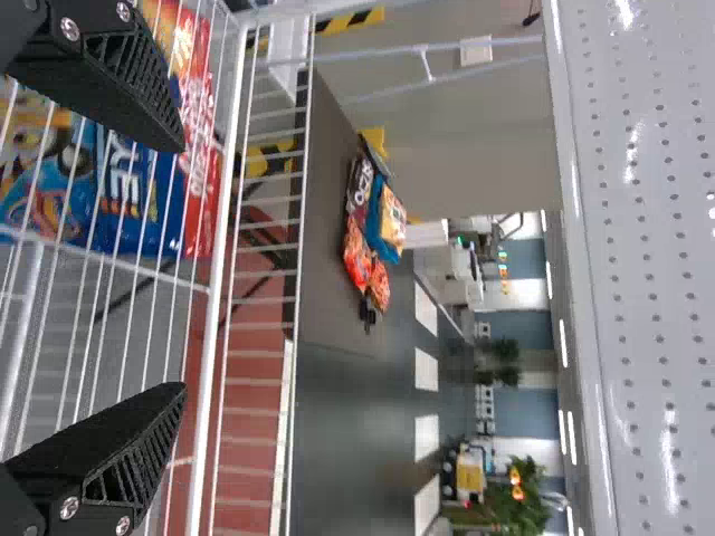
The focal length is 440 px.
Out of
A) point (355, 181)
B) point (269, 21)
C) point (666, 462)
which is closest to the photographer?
point (666, 462)

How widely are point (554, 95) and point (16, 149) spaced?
19.38 inches

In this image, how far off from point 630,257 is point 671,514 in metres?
0.18

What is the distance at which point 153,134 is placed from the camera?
0.437ft

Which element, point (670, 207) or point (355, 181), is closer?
point (670, 207)

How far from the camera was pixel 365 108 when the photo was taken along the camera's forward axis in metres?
1.74

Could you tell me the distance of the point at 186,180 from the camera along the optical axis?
1.469ft

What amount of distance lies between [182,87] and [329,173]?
2.768 feet

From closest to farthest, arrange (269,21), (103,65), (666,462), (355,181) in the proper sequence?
(103,65), (666,462), (269,21), (355,181)

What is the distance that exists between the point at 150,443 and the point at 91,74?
3.95 inches

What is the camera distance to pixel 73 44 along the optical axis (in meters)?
0.09

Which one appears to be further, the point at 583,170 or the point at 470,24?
the point at 470,24

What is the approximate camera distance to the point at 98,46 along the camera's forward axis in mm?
102

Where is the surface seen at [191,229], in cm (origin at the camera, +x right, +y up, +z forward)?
(-17.6, 3.7, 45.2)

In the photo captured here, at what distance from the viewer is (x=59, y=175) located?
1.316 feet

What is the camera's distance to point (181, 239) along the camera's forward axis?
0.45 metres

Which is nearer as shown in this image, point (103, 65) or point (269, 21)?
point (103, 65)

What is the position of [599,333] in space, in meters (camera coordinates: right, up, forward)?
(0.178, -0.051, 0.329)

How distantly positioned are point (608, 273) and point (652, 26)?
227 millimetres

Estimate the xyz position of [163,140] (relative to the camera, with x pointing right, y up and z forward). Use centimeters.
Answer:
(-6.2, 3.9, 13.7)

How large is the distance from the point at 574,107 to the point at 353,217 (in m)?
1.02

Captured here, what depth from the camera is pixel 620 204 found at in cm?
34.9

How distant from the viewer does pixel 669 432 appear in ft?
0.98
